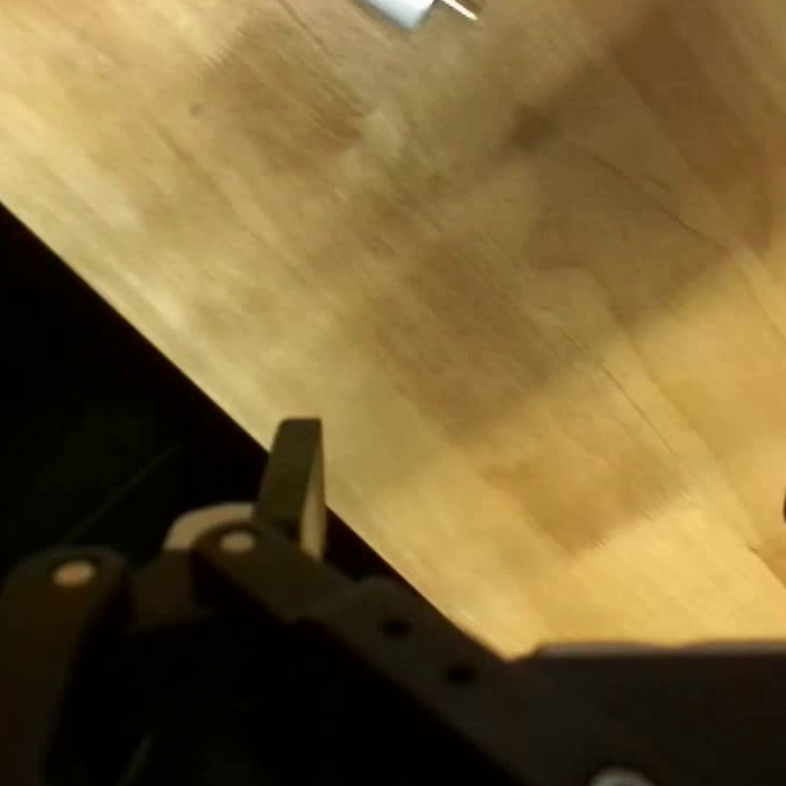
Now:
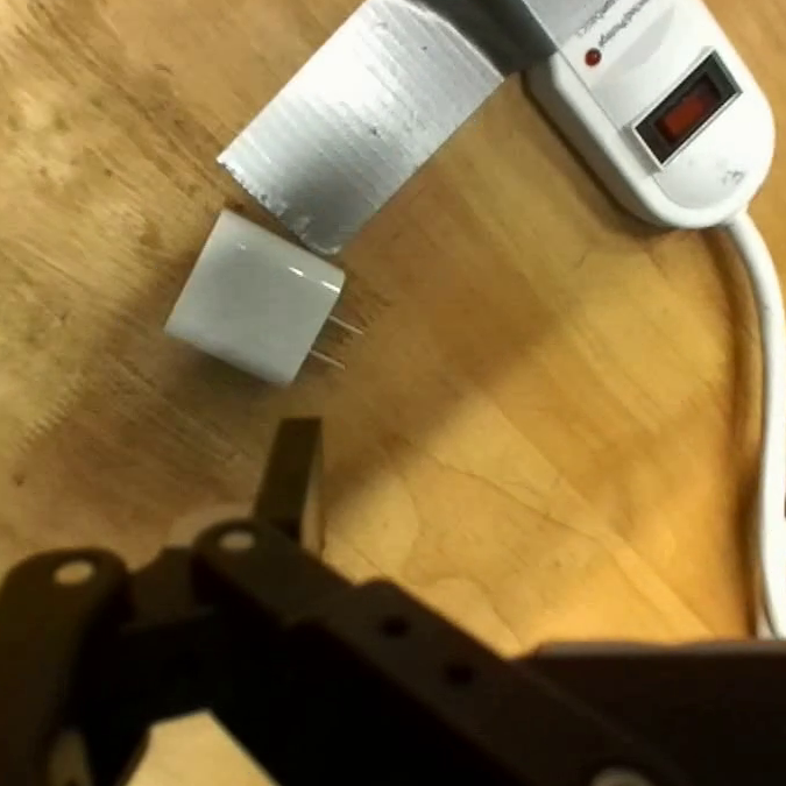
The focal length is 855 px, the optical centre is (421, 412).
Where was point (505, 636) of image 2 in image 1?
[616, 334]
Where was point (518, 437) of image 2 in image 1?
[652, 123]
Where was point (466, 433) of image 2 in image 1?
[598, 113]
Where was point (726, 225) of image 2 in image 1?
out of view
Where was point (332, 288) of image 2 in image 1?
out of view
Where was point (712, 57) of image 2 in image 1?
out of view
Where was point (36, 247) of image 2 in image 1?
out of view
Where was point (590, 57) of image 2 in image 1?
out of view
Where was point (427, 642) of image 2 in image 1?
on the gripper
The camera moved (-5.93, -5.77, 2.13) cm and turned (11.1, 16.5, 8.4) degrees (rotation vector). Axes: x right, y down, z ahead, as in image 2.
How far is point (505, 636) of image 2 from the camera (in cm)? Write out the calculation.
Match in image 1: (616, 334)
Lens distortion: small
Without the rotation = (616, 334) rotated by (-11.1, -16.5, -8.4) degrees = (365, 491)
Parallax in y = 491 - 636 = -145 px
Pixels from centre = 491 - 412 = 79 px
Depth = (focal length * move down - pixels from centre * move ahead) / parallax = (855 * (-5.77) - 79 * 2.13) / (-145) = (-4933.35 - 168.27) / (-145) = -5101.62 / (-145) = 35.2 cm
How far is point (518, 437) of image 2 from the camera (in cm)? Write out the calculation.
Match in image 1: (652, 123)
Lens distortion: small
Without the rotation = (652, 123) rotated by (-11.1, -16.5, -8.4) degrees = (367, 293)
Parallax in x = 367 - 518 = -151 px
Pixels from centre = 367 - 421 = -54 px
Depth = (focal length * move right - pixels from centre * move ahead) / parallax = (855 * (-5.93) - (-54) * 2.13) / (-151) = (-5070.15 - (-115.02)) / (-151) = -4955.13 / (-151) = 32.8 cm
